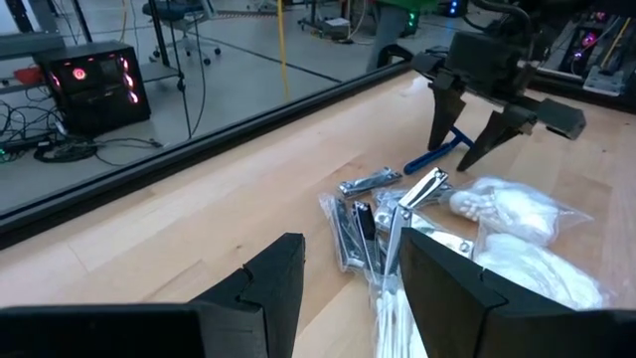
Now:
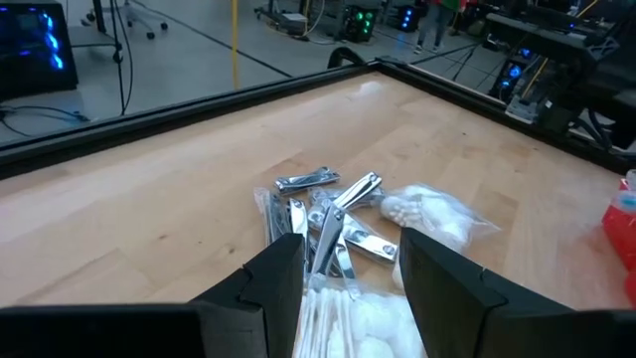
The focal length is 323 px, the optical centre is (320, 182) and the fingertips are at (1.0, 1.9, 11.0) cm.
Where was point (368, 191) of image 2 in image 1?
[434, 188]
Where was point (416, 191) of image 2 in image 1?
[487, 183]
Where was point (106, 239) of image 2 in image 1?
[190, 251]
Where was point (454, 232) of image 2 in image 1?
[536, 224]
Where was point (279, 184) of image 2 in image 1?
[343, 188]
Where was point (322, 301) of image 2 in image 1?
[399, 303]
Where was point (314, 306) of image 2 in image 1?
[391, 309]
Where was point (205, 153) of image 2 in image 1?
[268, 165]
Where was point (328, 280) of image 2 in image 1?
[400, 282]
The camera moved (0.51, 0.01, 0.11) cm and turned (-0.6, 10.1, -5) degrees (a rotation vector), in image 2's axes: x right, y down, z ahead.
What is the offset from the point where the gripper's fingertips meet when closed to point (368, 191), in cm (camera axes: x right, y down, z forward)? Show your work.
Same point in image 1: (434, 188)
Lens distortion: small
Without the rotation = (434, 188) rotated by (0.6, -10.1, 5) degrees = (372, 191)
Disparity in x = 372 - 368 = 4 px, too small to triangulate
Depth by eye ≈ 31.3 cm
Right of the camera = (x - centre x) * depth / focal length = (368 - 320) * 31.3 / 323 = 4.7 cm
Down from the camera = (y - centre y) * depth / focal length = (191 - 182) * 31.3 / 323 = 0.9 cm
Offset = (right, down, depth) - fingertips = (4.7, 0.9, 31.3) - (1.0, 1.9, 11.0) = (3.7, -1.0, 20.3) cm
Between the fingers? no
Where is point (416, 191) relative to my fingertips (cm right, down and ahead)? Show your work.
Same point in image 1: (487, 183)
Lens distortion: small
Without the rotation = (487, 183) rotated by (0.6, -10.1, 5) degrees = (420, 191)
Disparity in x = 420 - 416 = 4 px, too small to triangulate
Depth by eye ≈ 31.0 cm
Right of the camera = (x - centre x) * depth / focal length = (416 - 320) * 31.0 / 323 = 9.2 cm
Down from the camera = (y - centre y) * depth / focal length = (191 - 182) * 31.0 / 323 = 0.9 cm
Offset = (right, down, depth) - fingertips = (9.2, 0.9, 31.0) - (1.0, 1.9, 11.0) = (8.2, -1.0, 20.0) cm
Between the fingers? no
